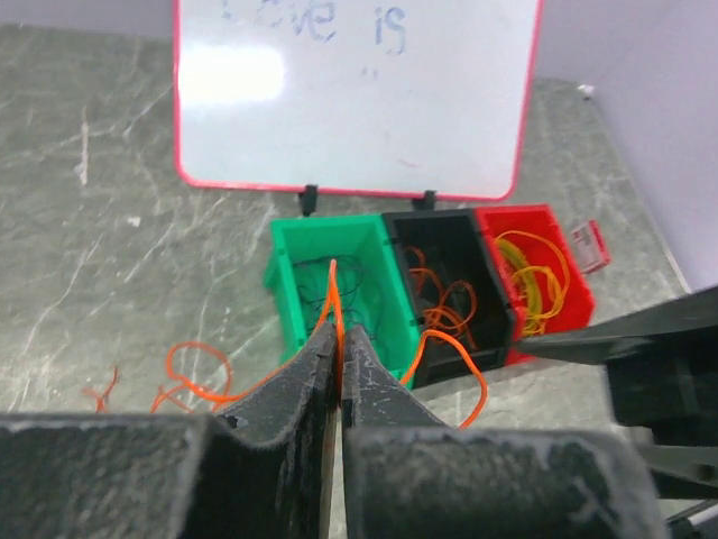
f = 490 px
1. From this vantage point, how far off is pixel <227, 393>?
46.0 centimetres.
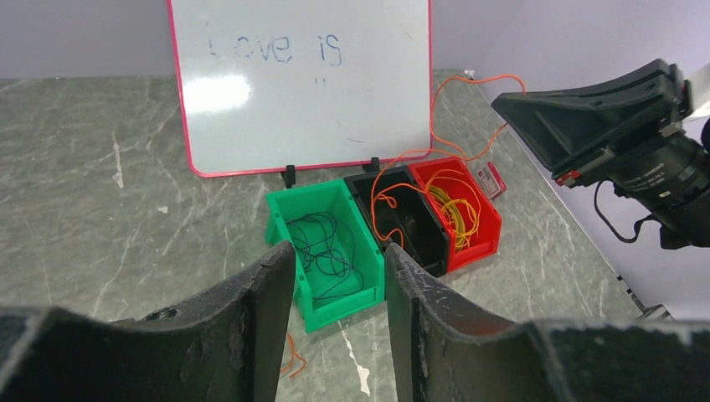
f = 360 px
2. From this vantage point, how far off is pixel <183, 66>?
50.2 centimetres.
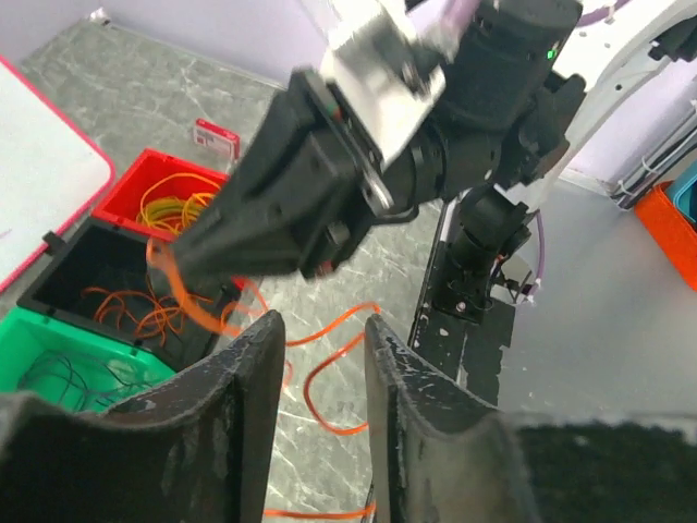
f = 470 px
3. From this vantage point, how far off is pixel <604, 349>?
63.4 centimetres.
